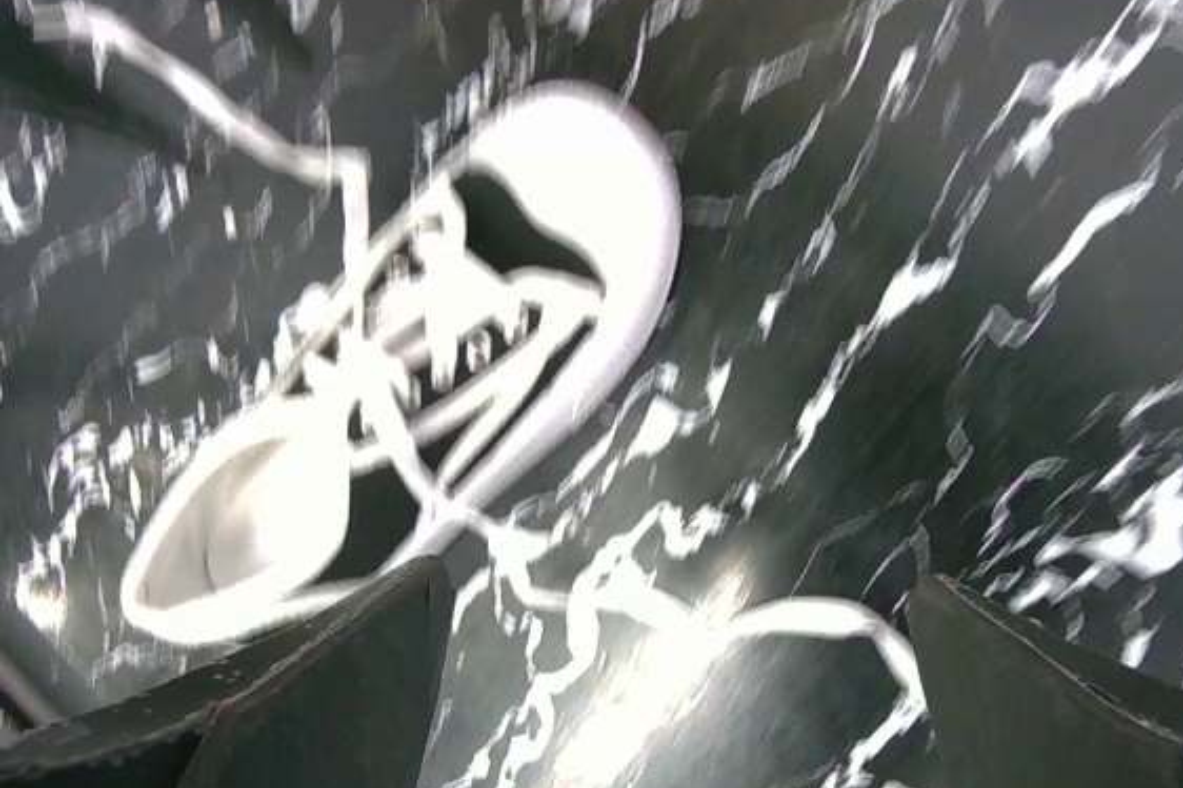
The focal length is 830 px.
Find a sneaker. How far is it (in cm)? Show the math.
Location: (508, 298)
Opposite edges: (156, 636), (661, 146)
Apparent size = sqrt((661 - 156)^2 + (636 - 146)^2) = 704 px
True size ≈ 24.0 cm
Distance from the camera = focal length * true size / apparent size = 830 * 24.0 / 704 = 28.3 cm
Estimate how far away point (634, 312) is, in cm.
30.2
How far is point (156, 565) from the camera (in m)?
0.27
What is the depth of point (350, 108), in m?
0.35
